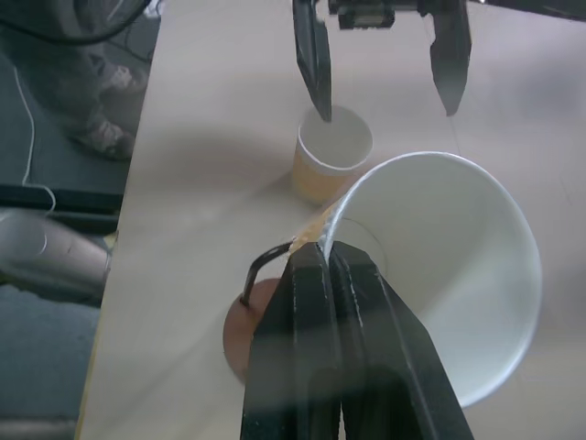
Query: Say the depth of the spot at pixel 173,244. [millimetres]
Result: 352 millimetres
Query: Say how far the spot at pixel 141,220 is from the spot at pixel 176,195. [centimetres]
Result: 4.3 centimetres
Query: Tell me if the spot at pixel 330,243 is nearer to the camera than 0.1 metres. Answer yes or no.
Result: yes
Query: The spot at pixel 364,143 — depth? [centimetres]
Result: 33.7 centimetres
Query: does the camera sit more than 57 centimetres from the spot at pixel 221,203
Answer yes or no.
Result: no
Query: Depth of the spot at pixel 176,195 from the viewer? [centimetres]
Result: 37.4 centimetres
